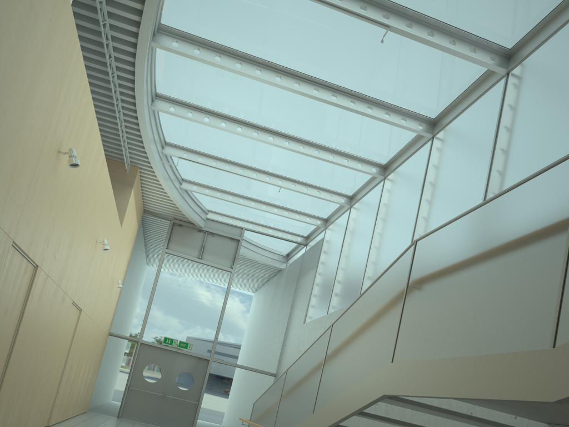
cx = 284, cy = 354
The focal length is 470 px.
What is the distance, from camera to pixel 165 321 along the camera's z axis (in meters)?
13.0

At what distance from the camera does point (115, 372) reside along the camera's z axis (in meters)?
12.6

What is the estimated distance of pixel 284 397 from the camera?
20.6 ft

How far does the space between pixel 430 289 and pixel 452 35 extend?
441 centimetres

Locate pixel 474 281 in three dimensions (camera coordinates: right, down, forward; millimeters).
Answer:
(1144, -441, 2845)

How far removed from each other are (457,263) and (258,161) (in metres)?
7.93

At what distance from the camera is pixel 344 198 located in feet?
35.8

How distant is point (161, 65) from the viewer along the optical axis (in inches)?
290

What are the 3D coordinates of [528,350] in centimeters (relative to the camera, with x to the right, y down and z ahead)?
(116, -2, 225)

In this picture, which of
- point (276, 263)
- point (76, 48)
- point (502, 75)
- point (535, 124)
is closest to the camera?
point (76, 48)

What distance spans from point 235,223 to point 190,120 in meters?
5.30

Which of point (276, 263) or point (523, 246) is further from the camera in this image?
point (276, 263)

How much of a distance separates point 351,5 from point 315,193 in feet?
17.3

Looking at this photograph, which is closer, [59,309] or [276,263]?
[59,309]

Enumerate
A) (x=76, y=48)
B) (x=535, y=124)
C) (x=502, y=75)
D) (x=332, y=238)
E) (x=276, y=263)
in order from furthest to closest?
(x=276, y=263) > (x=332, y=238) > (x=502, y=75) > (x=535, y=124) > (x=76, y=48)

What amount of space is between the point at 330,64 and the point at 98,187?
3.77 meters

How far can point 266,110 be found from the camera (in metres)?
8.12

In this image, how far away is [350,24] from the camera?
5932 millimetres

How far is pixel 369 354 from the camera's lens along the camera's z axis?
4.02 meters

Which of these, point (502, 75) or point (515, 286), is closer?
point (515, 286)

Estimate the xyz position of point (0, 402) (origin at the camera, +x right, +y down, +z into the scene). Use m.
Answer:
(-3.02, 0.50, 5.01)

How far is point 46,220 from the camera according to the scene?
4.95m

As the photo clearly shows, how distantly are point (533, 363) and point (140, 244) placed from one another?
12318 millimetres
